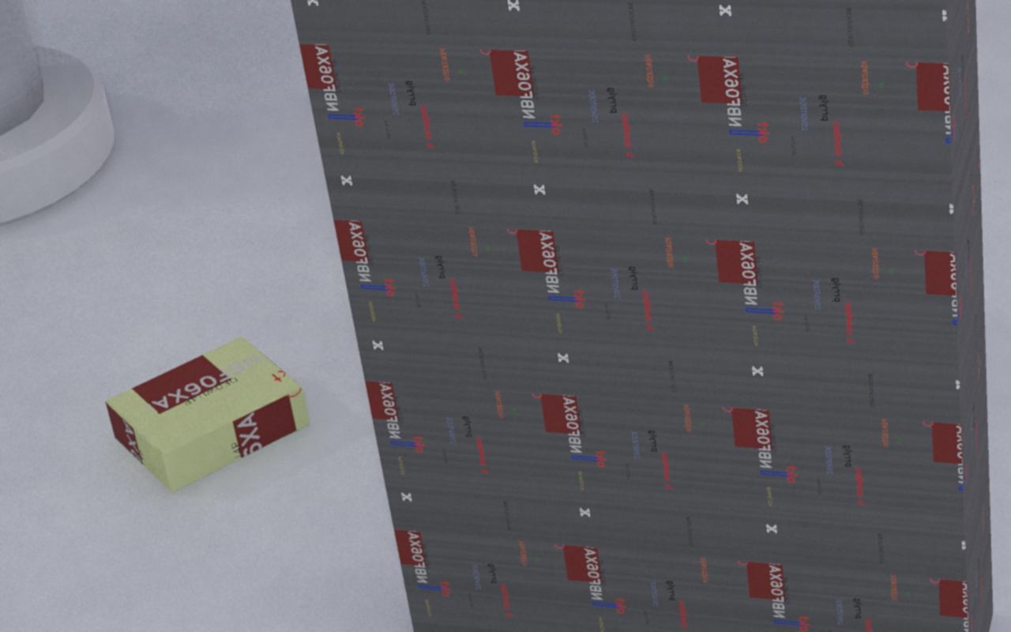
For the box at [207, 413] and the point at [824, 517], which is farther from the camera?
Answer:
the box at [207, 413]
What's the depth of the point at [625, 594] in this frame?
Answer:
0.934 m
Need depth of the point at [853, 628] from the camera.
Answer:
0.912 m
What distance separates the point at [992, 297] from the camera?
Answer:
1.136 m
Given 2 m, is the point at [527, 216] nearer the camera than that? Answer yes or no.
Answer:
yes
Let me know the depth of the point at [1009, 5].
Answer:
1.354 m
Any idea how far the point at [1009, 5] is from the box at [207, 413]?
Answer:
0.510 m
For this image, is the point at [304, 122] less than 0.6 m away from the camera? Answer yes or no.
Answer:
no
